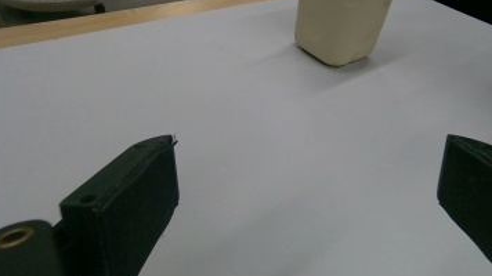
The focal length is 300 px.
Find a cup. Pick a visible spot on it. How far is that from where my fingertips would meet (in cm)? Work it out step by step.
Where the fingertips would meet: at (302, 151), depth ≈ 11.4 cm
Cup: at (346, 7), depth ≈ 29.1 cm
Ahead = object depth - fingertip depth = 29.1 - 11.4 = 17.7 cm
Right of the fingertips ≈ 5.8 cm
Down from the fingertips ≈ -12.8 cm
Total distance = √(ahead² + right² + down²) = √(17.7² + 5.8² + (-12.8)²) = 22.6 cm
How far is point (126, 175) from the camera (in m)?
0.069
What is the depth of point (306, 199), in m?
0.214
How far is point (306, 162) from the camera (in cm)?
23.9
